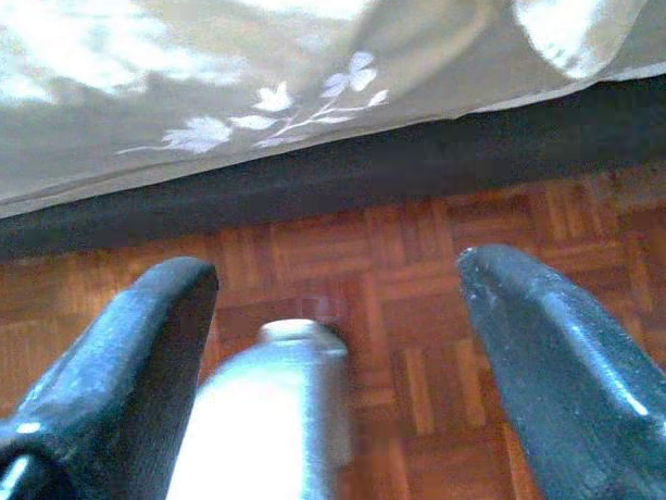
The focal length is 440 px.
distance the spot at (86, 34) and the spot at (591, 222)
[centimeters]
68.6 centimeters
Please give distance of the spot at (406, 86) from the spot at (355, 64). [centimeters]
4.4 centimeters
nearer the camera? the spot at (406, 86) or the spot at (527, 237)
The spot at (406, 86)
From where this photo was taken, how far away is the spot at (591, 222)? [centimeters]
66.7 centimeters
